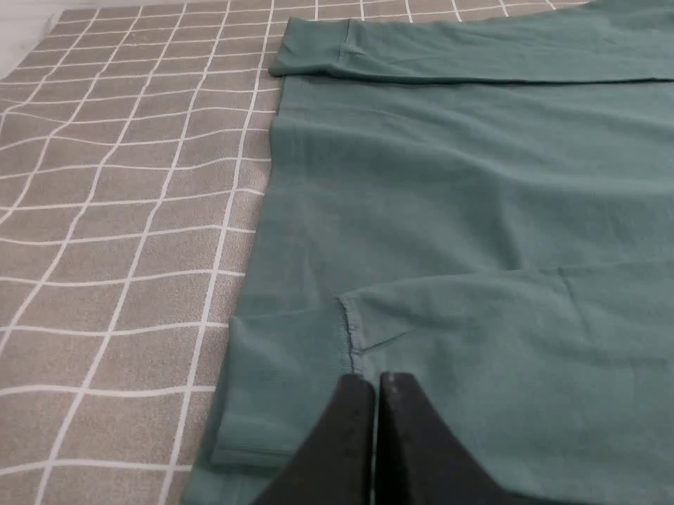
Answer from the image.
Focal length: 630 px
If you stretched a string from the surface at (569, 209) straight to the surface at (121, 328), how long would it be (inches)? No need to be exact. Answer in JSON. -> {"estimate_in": 10}
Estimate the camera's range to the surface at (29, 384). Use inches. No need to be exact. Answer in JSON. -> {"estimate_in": 12}
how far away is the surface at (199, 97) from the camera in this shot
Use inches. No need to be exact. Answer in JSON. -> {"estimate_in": 21}
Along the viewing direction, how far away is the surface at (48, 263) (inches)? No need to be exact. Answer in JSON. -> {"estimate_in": 15}
